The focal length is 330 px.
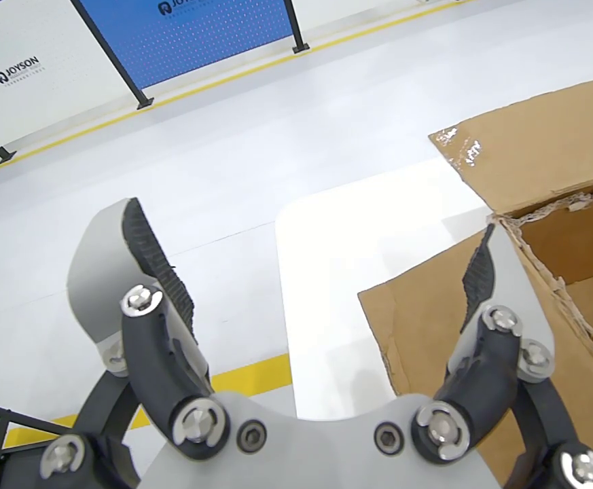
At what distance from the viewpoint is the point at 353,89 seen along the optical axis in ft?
6.372

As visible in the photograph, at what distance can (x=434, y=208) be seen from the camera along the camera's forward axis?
441 millimetres

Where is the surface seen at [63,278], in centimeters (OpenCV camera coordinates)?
(-114.1, 16.4, 164.1)

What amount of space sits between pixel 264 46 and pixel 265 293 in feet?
7.210

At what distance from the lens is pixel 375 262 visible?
16.48 inches

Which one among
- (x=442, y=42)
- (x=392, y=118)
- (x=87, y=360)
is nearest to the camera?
(x=87, y=360)

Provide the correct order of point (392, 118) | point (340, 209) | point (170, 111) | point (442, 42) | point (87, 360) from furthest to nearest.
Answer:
point (170, 111)
point (442, 42)
point (392, 118)
point (87, 360)
point (340, 209)

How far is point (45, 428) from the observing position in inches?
36.39

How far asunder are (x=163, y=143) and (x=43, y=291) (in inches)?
44.35

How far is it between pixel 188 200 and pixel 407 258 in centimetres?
152.5

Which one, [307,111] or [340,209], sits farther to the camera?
[307,111]

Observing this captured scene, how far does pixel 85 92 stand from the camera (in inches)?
101.93

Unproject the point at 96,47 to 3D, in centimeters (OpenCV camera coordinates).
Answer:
(-153.0, -148.9, 235.3)

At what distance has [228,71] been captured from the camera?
8.607 ft

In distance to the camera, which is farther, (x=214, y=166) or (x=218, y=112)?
(x=218, y=112)

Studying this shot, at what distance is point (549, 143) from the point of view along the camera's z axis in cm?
24.3

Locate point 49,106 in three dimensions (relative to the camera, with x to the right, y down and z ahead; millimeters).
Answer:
(-2067, -1138, 2632)

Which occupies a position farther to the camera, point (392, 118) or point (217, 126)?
point (217, 126)

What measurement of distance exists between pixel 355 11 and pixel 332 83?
2.911 feet

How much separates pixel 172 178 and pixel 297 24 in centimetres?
161.1

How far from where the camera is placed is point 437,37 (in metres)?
2.099

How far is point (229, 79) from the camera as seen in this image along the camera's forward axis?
2576 millimetres

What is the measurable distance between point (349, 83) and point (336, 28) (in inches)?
34.47
